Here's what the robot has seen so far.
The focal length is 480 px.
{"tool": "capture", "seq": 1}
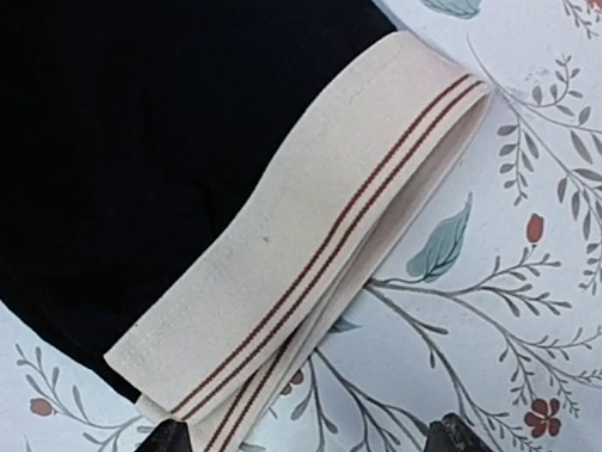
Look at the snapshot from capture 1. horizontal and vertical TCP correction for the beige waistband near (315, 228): right 0.00 meters and up 0.02 meters
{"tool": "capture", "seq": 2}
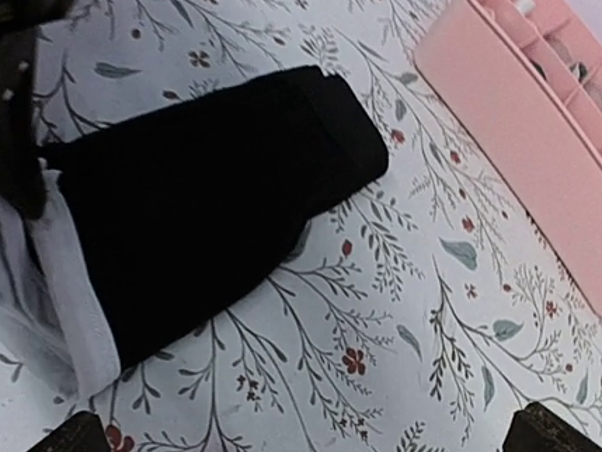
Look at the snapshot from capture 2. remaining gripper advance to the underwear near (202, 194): 0.14 meters
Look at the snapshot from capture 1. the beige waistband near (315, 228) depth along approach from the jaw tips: 0.06 meters
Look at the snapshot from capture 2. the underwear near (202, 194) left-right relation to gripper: left
